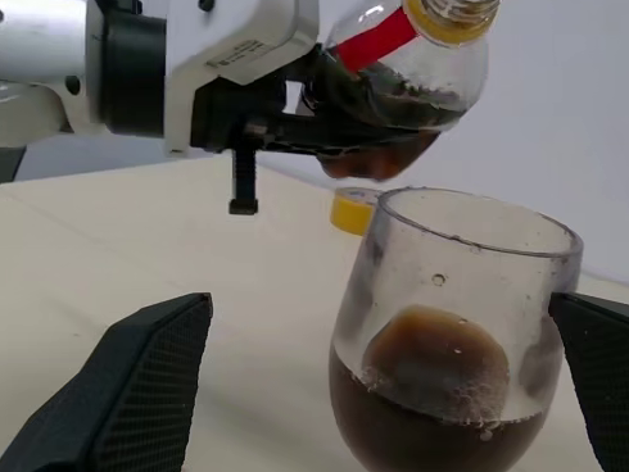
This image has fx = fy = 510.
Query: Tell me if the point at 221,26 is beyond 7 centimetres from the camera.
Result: Yes.
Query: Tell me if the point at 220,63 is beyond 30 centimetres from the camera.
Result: No.
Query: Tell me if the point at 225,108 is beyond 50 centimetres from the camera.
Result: No.
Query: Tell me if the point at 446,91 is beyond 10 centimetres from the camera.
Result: Yes.
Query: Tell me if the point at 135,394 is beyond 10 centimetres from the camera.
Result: No.
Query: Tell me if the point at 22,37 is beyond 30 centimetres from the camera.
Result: No.
